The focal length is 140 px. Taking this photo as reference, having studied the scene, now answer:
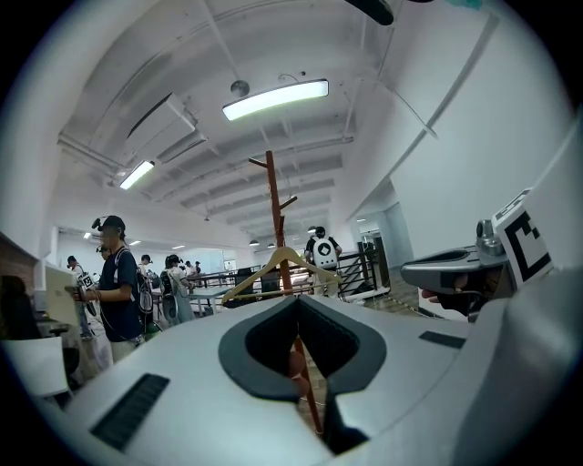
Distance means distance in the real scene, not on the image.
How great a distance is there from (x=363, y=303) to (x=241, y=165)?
3.651 meters

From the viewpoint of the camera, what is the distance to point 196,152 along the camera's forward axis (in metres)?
2.134

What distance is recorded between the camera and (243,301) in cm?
258.2

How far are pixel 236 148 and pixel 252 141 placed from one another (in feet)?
1.201

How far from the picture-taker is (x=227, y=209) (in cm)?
445.2

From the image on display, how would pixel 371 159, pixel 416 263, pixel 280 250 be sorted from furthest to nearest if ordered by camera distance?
pixel 371 159
pixel 280 250
pixel 416 263

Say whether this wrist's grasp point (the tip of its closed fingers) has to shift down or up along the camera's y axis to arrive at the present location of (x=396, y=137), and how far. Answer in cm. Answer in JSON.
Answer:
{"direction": "up", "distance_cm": 130.7}

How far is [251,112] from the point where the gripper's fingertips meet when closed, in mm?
1846

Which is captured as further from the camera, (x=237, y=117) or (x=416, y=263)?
(x=237, y=117)

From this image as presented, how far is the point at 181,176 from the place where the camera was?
8.370 feet

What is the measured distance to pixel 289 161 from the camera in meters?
3.267

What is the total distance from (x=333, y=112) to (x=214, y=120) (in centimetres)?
198.9

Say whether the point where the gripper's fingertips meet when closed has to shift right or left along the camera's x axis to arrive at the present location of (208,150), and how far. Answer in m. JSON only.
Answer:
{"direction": "left", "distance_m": 1.665}

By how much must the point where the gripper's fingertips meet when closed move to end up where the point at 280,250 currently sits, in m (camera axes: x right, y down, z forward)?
(-0.053, 0.015, 0.364)

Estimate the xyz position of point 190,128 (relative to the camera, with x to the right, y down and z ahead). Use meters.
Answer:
(-1.149, -1.154, 1.115)

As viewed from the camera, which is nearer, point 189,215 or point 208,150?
point 208,150

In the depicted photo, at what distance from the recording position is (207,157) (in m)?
2.361

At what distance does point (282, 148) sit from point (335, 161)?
5.989 ft

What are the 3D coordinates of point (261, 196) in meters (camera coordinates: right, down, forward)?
(-1.082, -1.218, 4.610)

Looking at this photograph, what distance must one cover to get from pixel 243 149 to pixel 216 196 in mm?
1999

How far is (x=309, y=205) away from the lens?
5.104 meters

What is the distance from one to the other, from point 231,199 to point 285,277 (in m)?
4.540

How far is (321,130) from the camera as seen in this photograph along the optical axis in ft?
7.508

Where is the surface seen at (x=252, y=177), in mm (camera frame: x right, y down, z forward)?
(-1138, -1507, 3648)

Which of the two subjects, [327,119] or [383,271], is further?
[383,271]

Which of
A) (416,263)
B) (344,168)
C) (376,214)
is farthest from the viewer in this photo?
(376,214)

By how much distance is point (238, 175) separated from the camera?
10.981 ft
